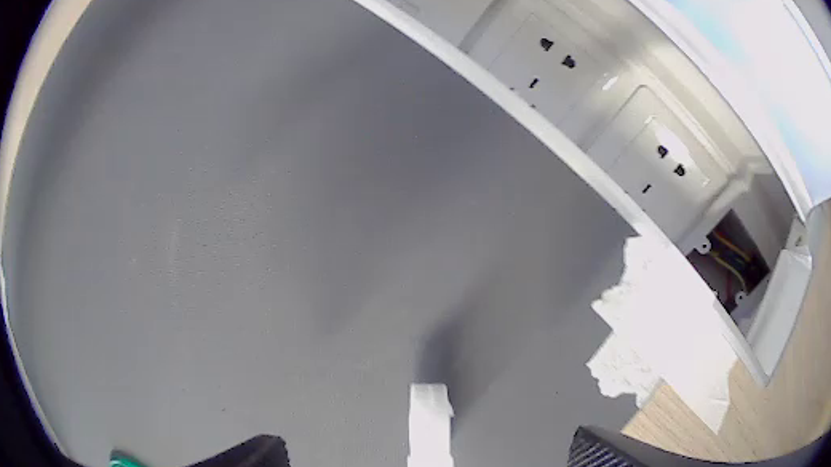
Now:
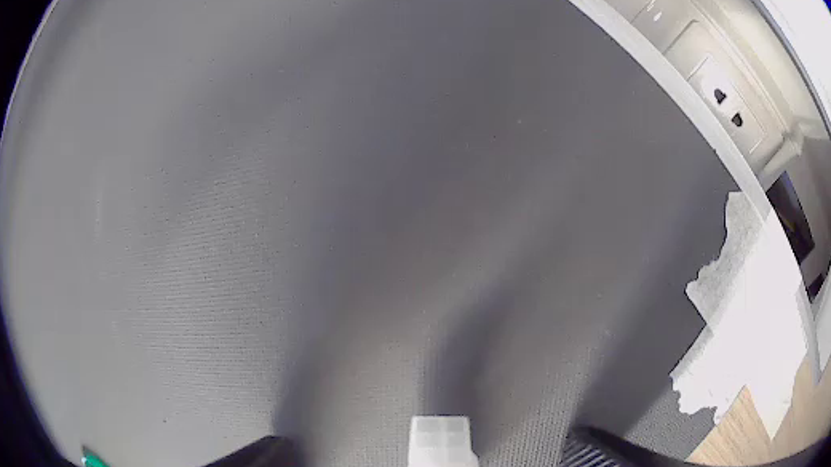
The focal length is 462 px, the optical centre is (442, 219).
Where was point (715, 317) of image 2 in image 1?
[619, 325]
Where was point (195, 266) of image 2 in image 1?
[265, 294]
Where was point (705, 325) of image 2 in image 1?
[611, 331]
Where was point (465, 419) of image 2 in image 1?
[444, 385]
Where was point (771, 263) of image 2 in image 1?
[674, 286]
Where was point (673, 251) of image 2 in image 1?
[580, 281]
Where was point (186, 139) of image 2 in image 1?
[254, 209]
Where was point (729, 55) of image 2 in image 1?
[674, 113]
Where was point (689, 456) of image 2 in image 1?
[620, 433]
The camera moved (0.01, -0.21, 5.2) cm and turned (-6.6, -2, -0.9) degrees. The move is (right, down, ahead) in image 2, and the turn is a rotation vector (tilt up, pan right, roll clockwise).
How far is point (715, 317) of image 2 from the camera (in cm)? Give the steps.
In image 1: (619, 325)
Lens distortion: too large to triangulate
Depth ≈ 7.8 cm
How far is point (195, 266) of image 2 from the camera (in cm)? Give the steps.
In image 1: (265, 294)
Lens distortion: too large to triangulate
Depth ≈ 7.6 cm
